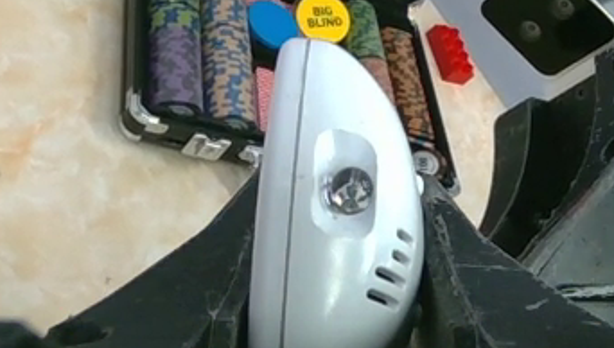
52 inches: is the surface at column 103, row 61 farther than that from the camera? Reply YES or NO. NO
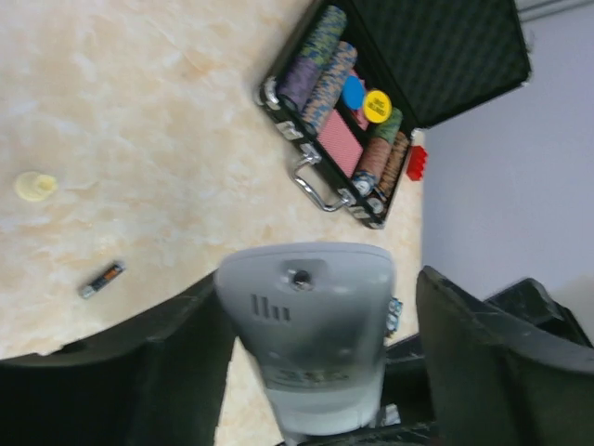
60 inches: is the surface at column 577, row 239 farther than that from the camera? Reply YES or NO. NO
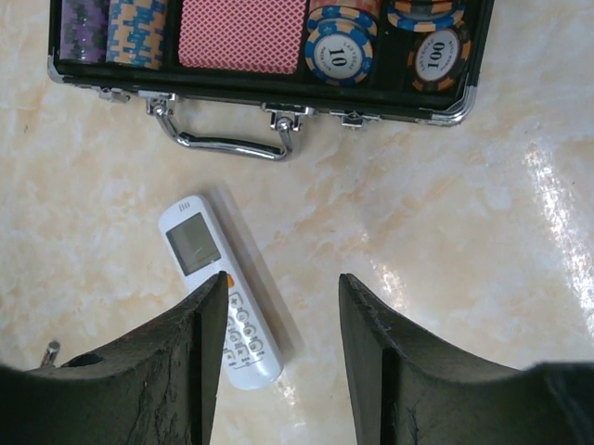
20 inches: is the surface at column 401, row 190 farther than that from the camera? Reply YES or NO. NO
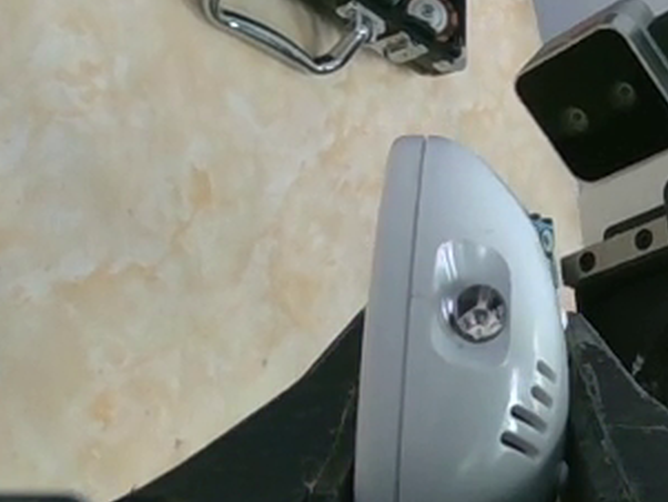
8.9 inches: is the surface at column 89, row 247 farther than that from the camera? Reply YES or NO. YES
